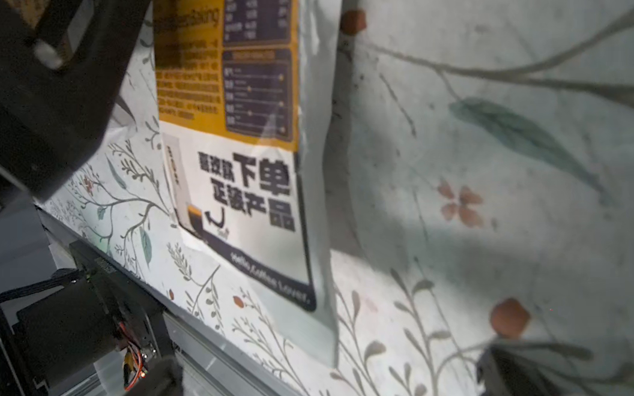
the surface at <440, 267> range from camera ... 0.10 metres
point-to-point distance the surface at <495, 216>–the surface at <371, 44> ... 0.04 metres
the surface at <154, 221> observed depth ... 0.24 metres
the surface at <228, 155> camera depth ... 0.12 metres
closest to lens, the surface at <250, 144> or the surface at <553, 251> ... the surface at <553, 251>
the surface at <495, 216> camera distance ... 0.08 metres
